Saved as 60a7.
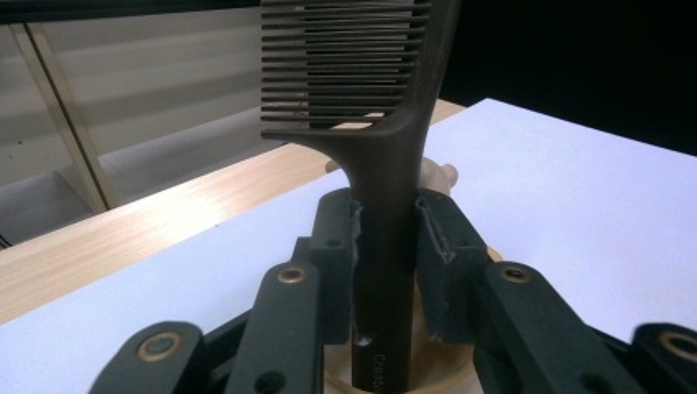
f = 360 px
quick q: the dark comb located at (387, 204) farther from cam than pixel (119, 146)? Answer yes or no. no
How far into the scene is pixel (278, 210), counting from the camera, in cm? about 26.1 cm
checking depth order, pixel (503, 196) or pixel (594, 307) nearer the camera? pixel (594, 307)
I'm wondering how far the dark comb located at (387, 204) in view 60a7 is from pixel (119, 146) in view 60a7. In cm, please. about 135.9 cm
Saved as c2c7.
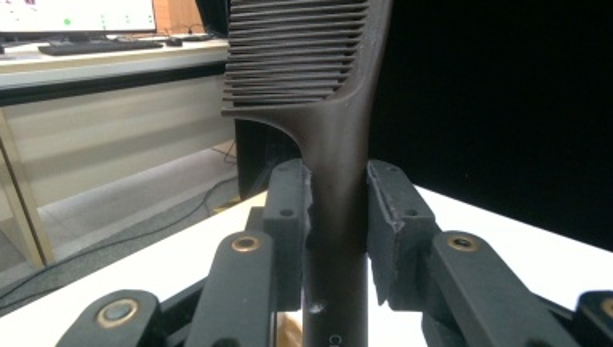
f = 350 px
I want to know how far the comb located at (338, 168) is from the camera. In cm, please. about 8.4 cm
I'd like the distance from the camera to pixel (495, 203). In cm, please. about 76.2 cm
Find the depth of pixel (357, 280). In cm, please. about 8.8 cm
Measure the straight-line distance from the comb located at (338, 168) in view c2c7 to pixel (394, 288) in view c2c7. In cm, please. about 3.0 cm
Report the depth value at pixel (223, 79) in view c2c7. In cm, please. about 160.4 cm
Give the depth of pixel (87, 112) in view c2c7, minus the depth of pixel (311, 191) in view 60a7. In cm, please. 92.9 cm
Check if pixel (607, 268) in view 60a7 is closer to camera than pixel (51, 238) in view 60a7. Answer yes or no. yes
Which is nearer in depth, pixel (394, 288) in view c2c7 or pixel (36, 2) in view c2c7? pixel (394, 288) in view c2c7
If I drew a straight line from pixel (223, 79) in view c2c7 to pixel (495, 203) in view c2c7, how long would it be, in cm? about 126.7 cm
